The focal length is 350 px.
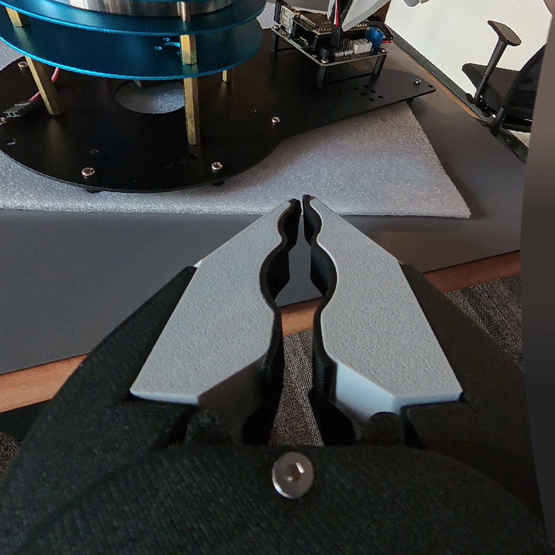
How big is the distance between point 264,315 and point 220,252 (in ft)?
0.09

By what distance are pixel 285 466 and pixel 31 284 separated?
127mm

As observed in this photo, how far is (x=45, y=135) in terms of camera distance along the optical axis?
167 millimetres

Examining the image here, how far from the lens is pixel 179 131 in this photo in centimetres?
18.1

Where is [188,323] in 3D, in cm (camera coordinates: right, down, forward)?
(-2.0, 1.0, 8.3)

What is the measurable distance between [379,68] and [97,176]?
0.22 metres

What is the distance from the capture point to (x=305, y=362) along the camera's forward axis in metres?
1.23

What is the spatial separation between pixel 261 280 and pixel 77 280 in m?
0.09

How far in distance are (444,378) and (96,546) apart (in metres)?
0.06

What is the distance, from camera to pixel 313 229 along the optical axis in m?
0.12

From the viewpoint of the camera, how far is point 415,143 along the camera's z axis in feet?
0.70

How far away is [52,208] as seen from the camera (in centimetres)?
15.7

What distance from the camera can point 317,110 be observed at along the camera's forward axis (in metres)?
0.21

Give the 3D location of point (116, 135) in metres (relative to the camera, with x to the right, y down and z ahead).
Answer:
(-0.080, -0.072, 0.173)

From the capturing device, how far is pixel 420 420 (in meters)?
0.06

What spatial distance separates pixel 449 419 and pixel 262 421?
4.54 inches

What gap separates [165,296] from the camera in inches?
3.54

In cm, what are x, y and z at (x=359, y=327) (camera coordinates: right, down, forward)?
(1.9, 1.1, 7.9)
